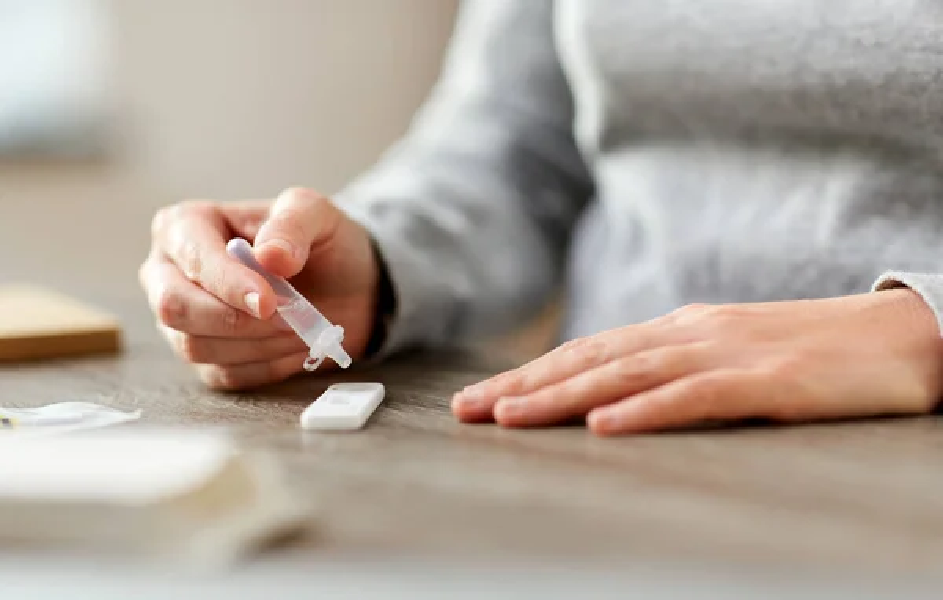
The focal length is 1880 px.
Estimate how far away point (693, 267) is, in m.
0.753
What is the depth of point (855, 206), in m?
0.697
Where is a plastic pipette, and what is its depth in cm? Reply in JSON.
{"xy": [297, 313], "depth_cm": 63.5}
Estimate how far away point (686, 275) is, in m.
0.756
